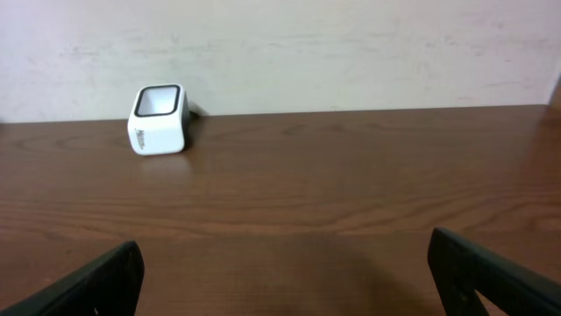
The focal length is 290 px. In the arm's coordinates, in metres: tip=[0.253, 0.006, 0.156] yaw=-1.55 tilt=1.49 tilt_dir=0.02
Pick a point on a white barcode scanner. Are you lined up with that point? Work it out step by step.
White barcode scanner: pixel (159, 119)
Spot straight below the gripper: below the image
Gap right in the image ≈ -0.197 m
Gap up in the image ≈ 0.363 m
Image right, in the arm's axes = (cos(yaw), sin(yaw)) = (cos(-1.55), sin(-1.55)) = (0.021, -1.000)
Image up, in the arm's axes = (-sin(yaw), cos(yaw)) = (1.000, 0.021)
Move = gap right × image right + gap up × image up = -0.197 × (0.021, -1.000) + 0.363 × (1.000, 0.021) = (0.359, 0.205) m
Target = tip + move = (0.253, 0.006) + (0.359, 0.205) = (0.612, 0.211) m
Distance to move = √(0.359² + 0.205²) = 0.413 m
Lined up (within 0.02 m)? 0.413 ≥ 0.02, so no
